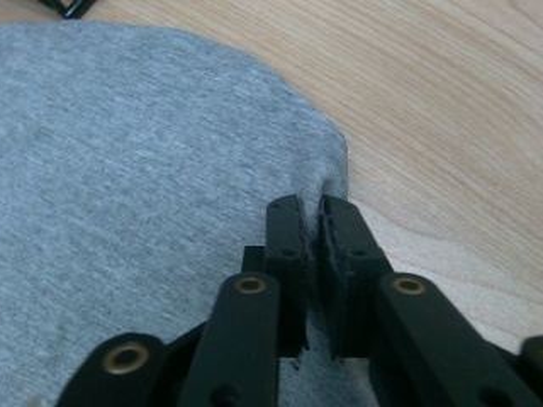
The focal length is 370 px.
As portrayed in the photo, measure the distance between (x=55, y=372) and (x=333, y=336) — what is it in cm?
7.0

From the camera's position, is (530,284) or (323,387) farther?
(530,284)

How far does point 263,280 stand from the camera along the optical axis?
68 mm

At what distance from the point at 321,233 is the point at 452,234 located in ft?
0.156

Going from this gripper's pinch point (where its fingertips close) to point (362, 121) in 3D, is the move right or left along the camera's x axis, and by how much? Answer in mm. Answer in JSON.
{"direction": "right", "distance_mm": 20}

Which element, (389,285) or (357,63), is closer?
(389,285)

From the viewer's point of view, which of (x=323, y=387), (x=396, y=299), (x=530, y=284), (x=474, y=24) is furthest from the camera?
(x=474, y=24)

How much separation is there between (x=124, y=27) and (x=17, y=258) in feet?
0.281

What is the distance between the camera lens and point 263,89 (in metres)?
0.121

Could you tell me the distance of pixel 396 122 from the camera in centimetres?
12.1

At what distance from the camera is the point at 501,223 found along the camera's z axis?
11.0cm

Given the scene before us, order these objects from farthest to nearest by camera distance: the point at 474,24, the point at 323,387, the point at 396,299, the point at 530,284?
the point at 474,24 > the point at 530,284 > the point at 323,387 > the point at 396,299

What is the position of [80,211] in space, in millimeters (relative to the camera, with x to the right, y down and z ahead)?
(-61, 2, 118)

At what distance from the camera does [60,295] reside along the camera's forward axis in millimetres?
97

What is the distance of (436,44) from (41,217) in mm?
145

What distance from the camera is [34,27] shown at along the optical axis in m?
0.133

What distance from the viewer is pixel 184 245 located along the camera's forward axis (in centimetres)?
11.3

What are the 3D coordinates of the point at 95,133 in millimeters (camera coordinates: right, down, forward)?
(-58, -23, 123)

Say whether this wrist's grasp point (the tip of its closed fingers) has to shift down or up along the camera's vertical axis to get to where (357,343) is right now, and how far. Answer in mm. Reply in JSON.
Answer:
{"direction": "down", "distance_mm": 22}

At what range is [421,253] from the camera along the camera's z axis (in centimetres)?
10.9

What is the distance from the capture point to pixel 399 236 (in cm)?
11.1

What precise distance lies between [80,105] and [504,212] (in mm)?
142

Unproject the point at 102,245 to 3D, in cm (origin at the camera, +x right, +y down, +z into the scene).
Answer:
(-5.2, 1.3, 11.5)

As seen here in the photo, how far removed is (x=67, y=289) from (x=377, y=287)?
0.268 ft

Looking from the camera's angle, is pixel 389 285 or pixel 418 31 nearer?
pixel 389 285

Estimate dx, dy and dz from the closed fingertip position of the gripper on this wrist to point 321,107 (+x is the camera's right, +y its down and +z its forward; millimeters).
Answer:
(6, -39, 13)

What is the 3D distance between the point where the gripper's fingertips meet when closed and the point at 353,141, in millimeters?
33
